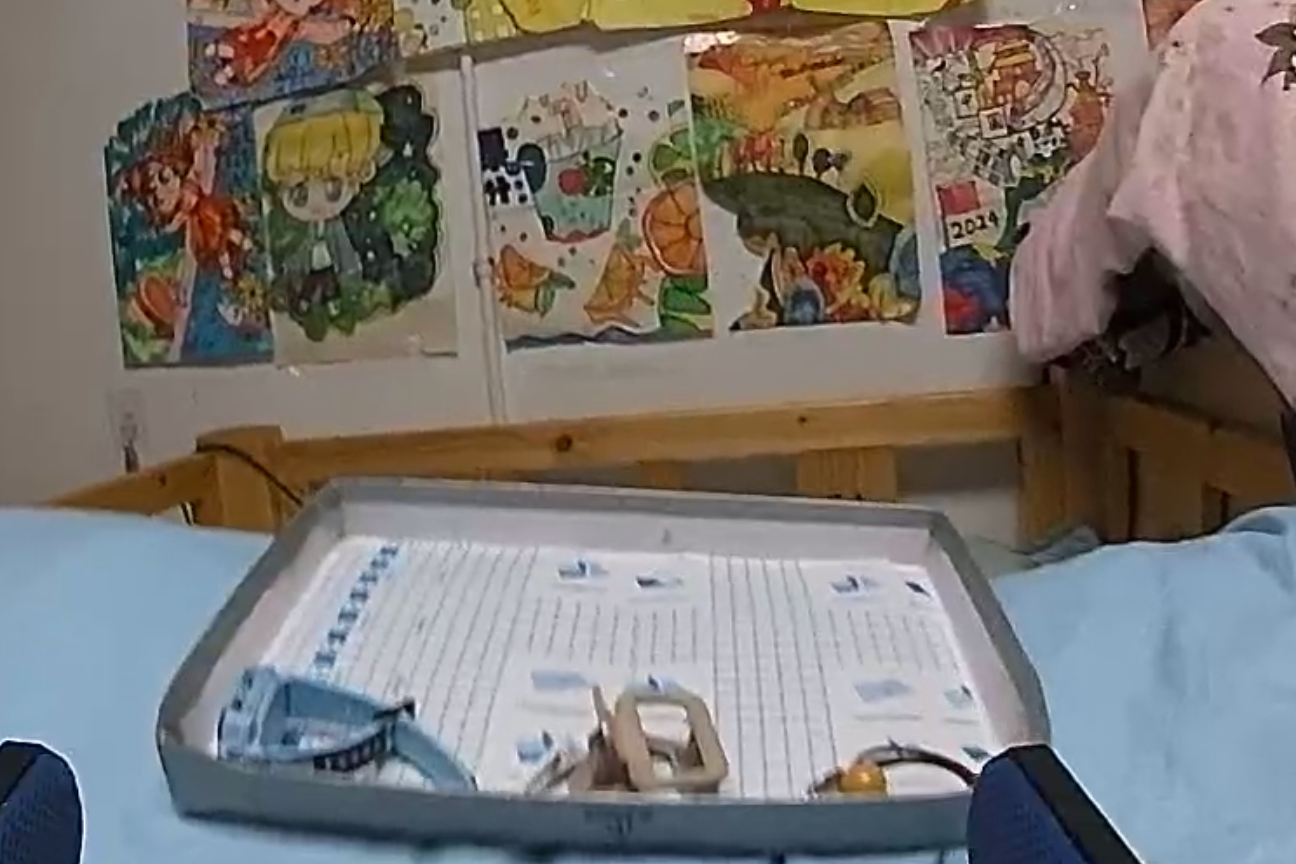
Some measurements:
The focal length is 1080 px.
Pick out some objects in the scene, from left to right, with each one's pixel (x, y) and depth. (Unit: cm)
1. colorful children's drawing: [189, 262]; 142.7 cm
2. gray shallow box: [243, 633]; 49.8 cm
3. colorful children's drawing: [351, 180]; 135.5 cm
4. colorful children's drawing: [591, 194]; 128.8 cm
5. colorful children's drawing: [803, 155]; 122.0 cm
6. colorful children's drawing: [1007, 108]; 115.2 cm

